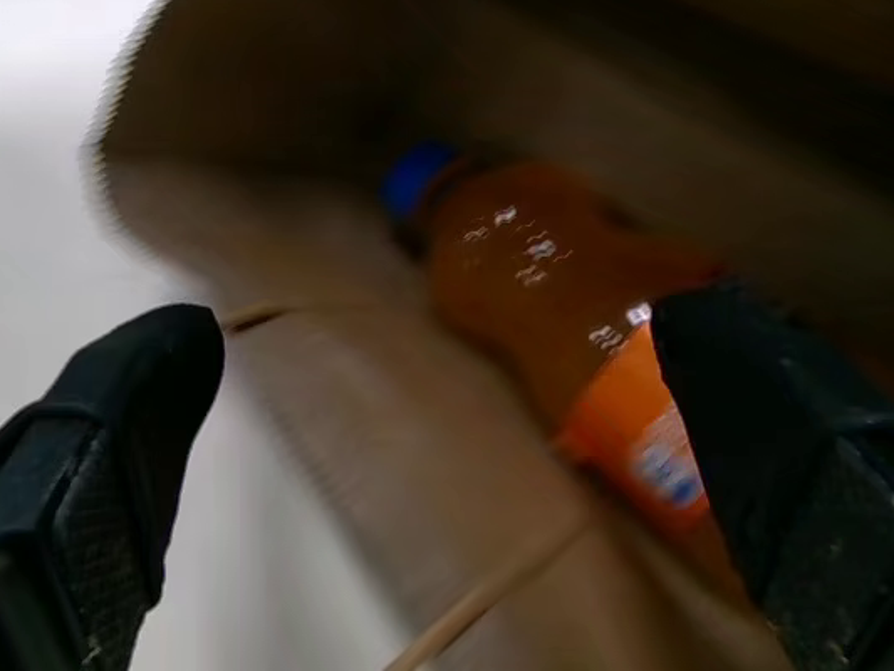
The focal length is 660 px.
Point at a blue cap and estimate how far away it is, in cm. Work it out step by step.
Position in the image: (420, 166)
Edge pixels: (388, 209), (440, 143)
Apparent size = sqrt((440 - 388)^2 + (209 - 143)^2) = 84 px
Physical size ≈ 2.5 cm
Depth = focal length * physical size / apparent size = 660 * 2.5 / 84 = 19.6 cm
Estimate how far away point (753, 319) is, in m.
0.08
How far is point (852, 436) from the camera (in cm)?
6.1
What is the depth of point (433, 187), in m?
0.19
